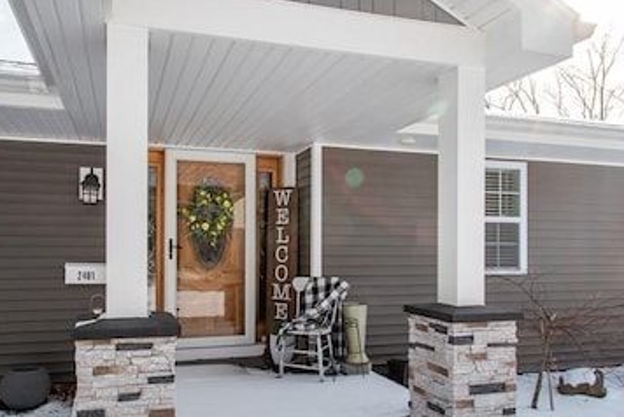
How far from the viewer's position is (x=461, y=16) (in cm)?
315

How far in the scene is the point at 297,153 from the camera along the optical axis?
596cm

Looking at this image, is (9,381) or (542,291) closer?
(9,381)

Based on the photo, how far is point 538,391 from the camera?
496 centimetres

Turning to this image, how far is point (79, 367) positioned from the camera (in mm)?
2183

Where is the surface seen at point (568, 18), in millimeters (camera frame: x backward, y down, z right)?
(-3072, -1039, 1394)

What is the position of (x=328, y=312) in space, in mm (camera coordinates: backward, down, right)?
(-4985, 1007, 141)

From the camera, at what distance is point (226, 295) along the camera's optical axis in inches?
228

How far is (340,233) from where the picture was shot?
5.62 meters

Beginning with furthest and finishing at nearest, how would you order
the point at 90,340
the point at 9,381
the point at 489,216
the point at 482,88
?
the point at 489,216
the point at 9,381
the point at 482,88
the point at 90,340

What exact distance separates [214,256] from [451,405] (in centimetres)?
342

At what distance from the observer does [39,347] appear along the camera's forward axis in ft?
15.7

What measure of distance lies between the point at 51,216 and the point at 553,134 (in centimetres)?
522

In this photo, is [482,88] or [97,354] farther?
[482,88]

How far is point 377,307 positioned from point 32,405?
3571 millimetres

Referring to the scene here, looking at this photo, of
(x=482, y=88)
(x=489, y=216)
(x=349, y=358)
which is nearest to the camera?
(x=482, y=88)

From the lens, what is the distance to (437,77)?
132 inches

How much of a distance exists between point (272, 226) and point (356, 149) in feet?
4.15

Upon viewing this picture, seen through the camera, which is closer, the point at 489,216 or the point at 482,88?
the point at 482,88

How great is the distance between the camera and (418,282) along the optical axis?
19.7 feet

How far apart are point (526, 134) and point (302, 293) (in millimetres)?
2819

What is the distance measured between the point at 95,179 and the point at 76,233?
0.58 m

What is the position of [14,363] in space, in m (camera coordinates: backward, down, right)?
(-4.69, 1.50, -2.87)
